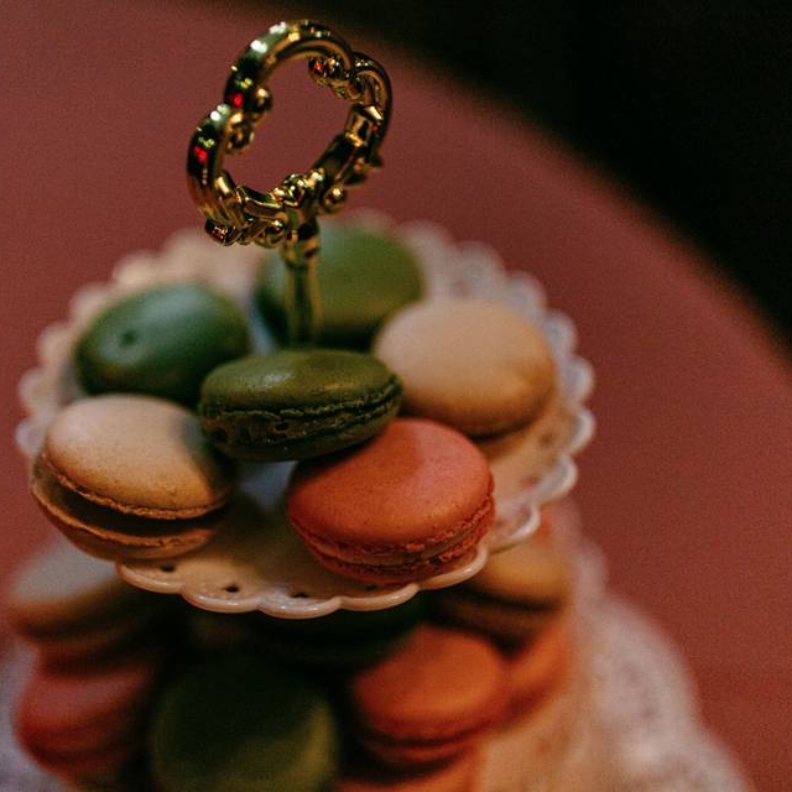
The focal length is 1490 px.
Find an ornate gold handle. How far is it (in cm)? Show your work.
Position in the image: (297, 188)
Opposite edges: (290, 339), (314, 22)
Size in the image = √((314 - 290)² + (339 - 22)²) = 318 px
Actual size ≈ 6.9 cm
Depth = focal length × actual size / size in the image = 1490 × 6.9 / 318 = 32.3 cm
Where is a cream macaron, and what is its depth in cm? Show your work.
Position in the image: (131, 477)
Opposite edges: (37, 457), (225, 499)
Size in the image = √((225 - 37)² + (499 - 457)²) = 193 px
Actual size ≈ 4.4 cm
Depth = focal length × actual size / size in the image = 1490 × 4.4 / 193 = 34.0 cm
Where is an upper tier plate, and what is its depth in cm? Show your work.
Position in the image: (279, 550)
Opposite edges: (16, 436), (590, 426)
Size in the image = √((590 - 16)² + (436 - 426)²) = 574 px
Actual size ≈ 14.4 cm
Depth = focal length × actual size / size in the image = 1490 × 14.4 / 574 = 37.4 cm
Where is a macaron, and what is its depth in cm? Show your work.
Position in the image: (394, 505)
Opposite edges: (292, 525), (490, 485)
Size in the image = √((490 - 292)² + (525 - 485)²) = 202 px
Actual size ≈ 4.5 cm
Depth = focal length × actual size / size in the image = 1490 × 4.5 / 202 = 33.2 cm
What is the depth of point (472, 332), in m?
0.381
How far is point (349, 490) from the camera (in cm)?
33.7
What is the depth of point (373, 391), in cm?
33.5
